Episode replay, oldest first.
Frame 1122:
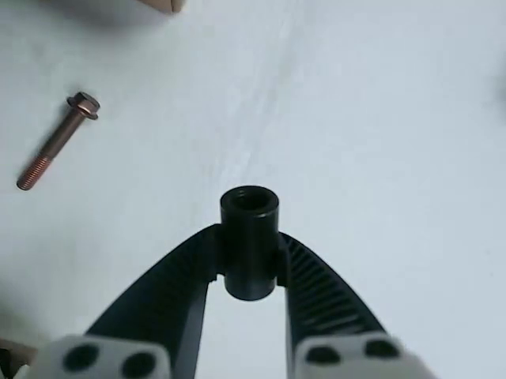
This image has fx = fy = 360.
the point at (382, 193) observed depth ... 0.275 m
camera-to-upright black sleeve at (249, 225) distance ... 0.113 m
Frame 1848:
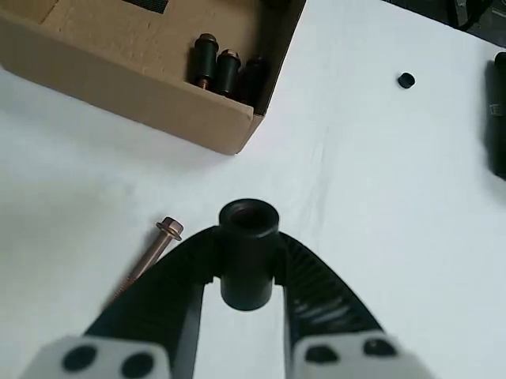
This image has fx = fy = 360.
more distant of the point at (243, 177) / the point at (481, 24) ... the point at (481, 24)
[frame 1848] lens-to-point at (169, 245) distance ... 0.248 m
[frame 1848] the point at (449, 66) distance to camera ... 0.395 m
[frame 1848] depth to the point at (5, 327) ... 0.209 m
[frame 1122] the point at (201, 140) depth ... 0.244 m
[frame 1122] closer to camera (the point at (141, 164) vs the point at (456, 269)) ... the point at (141, 164)
